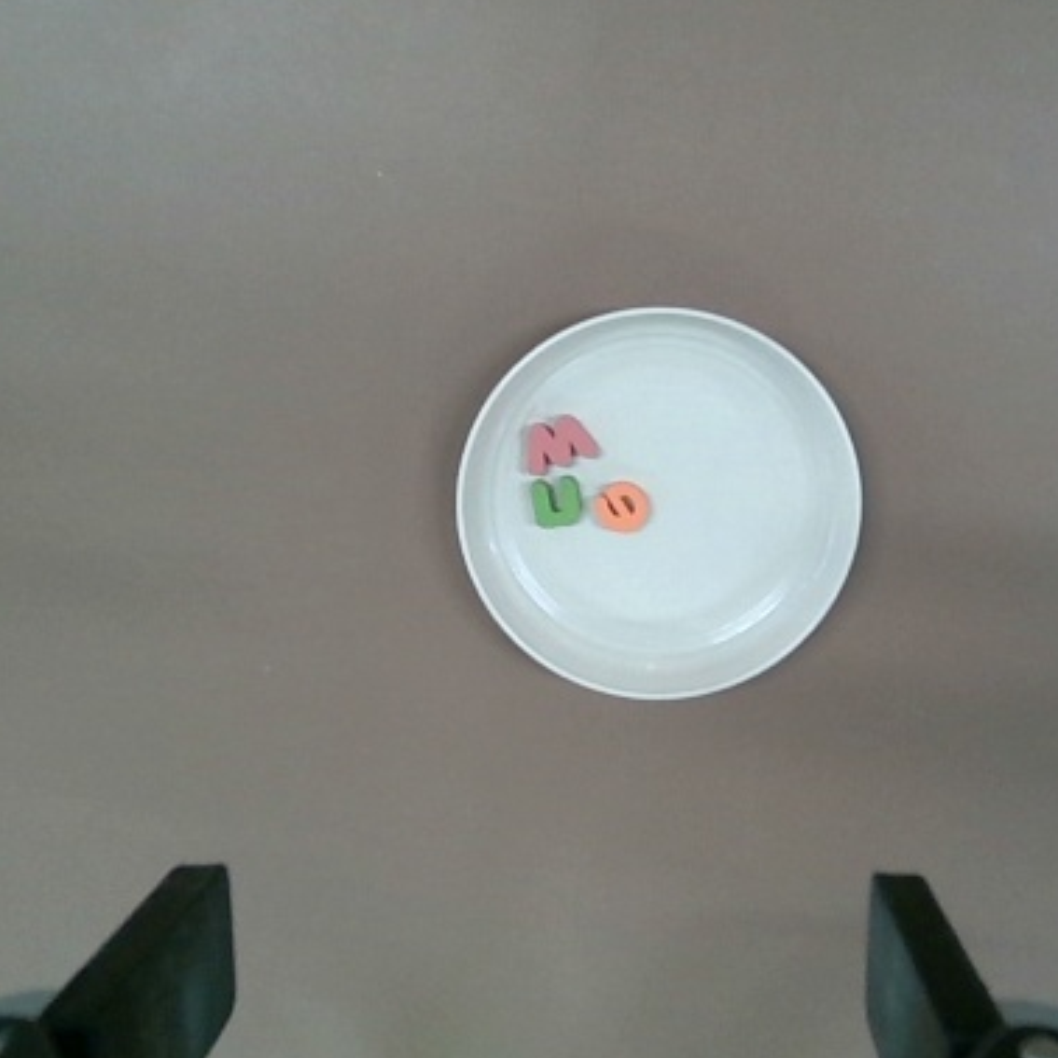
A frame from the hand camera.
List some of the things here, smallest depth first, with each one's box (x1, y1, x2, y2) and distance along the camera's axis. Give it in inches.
pink letter M: [523, 414, 602, 476]; 21.3 in
white plate: [456, 308, 862, 700]; 21.5 in

